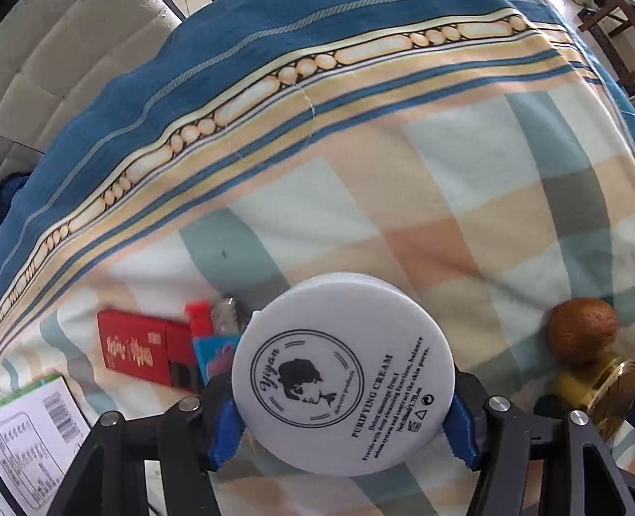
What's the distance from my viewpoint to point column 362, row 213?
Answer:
Approximately 10.7 centimeters
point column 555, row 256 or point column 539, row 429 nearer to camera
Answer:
Point column 539, row 429
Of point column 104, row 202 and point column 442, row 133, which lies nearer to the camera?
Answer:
Point column 442, row 133
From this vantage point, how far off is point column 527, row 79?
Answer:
Approximately 8.1 centimeters
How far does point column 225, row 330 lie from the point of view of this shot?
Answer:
Approximately 11.7 centimeters
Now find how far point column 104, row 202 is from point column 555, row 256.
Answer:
Approximately 21.2 centimeters
